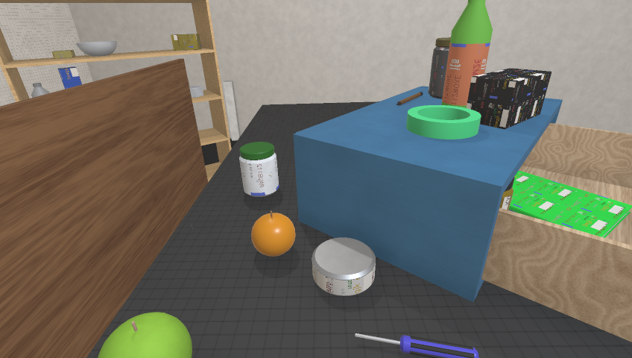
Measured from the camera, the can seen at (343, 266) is 41.2 cm away.
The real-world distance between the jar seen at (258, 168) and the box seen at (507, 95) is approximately 43.1 cm.
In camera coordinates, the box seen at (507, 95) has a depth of 47.5 cm.
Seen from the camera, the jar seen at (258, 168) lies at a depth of 62.3 cm.
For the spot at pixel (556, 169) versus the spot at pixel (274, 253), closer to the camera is the spot at pixel (274, 253).
